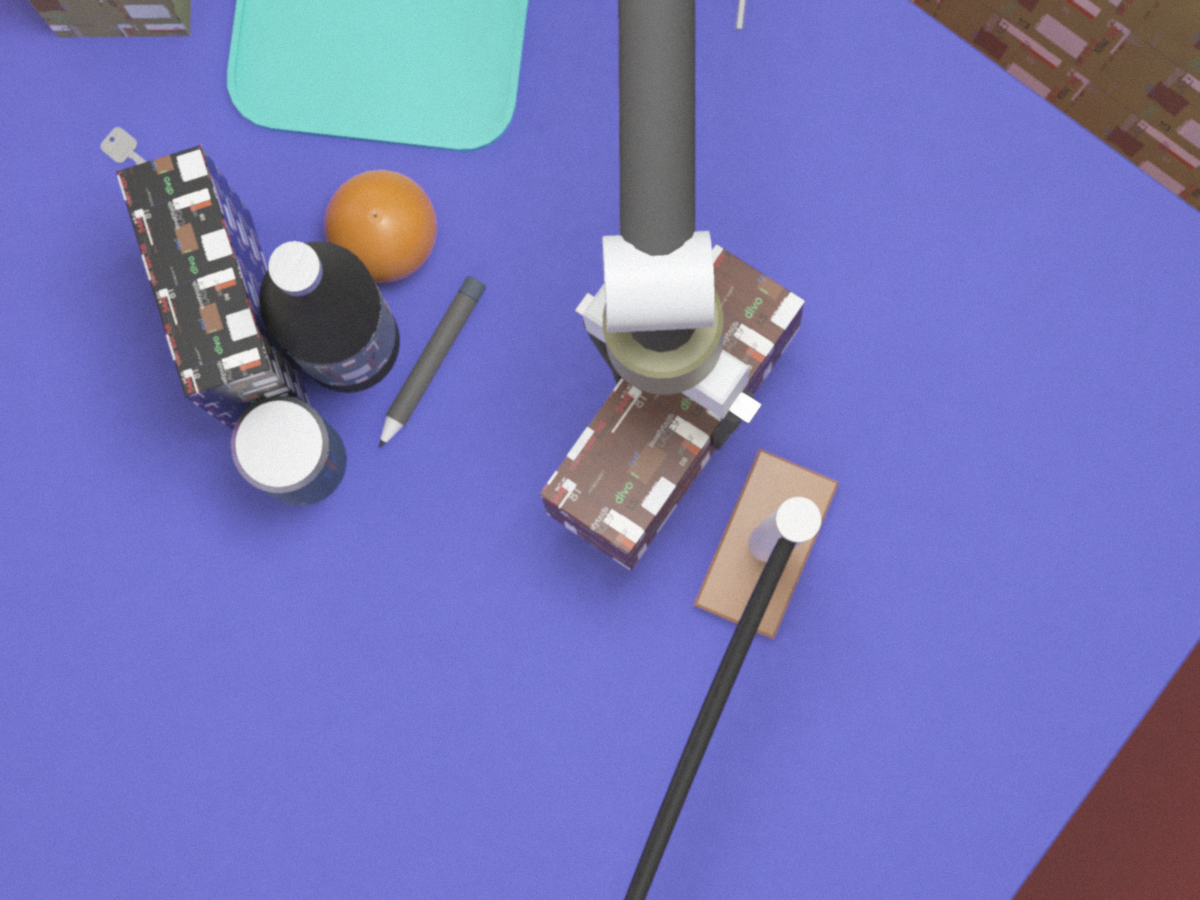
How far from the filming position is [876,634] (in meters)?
1.613

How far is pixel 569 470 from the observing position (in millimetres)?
1475

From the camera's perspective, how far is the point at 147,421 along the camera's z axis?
162.6cm

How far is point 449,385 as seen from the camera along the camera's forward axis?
1630 mm

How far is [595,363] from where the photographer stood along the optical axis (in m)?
1.632

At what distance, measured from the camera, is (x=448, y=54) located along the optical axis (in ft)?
5.419

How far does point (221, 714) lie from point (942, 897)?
0.534 m

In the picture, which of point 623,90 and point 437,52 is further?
point 437,52

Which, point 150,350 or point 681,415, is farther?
point 150,350

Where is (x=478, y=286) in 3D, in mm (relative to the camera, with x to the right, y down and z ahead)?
(-88, -119, 1622)

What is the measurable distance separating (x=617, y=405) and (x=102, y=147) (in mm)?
454

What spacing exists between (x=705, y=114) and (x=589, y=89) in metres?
0.088

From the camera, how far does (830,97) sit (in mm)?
1653

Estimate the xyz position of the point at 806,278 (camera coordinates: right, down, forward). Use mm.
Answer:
(152, -126, 1639)

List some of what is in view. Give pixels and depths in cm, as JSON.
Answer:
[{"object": "bottle", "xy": [329, 315], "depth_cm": 140.8}]

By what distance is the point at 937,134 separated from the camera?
1.650 metres

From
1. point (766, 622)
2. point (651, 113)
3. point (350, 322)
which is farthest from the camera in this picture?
point (766, 622)

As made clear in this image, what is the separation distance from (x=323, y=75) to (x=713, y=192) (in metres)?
0.301
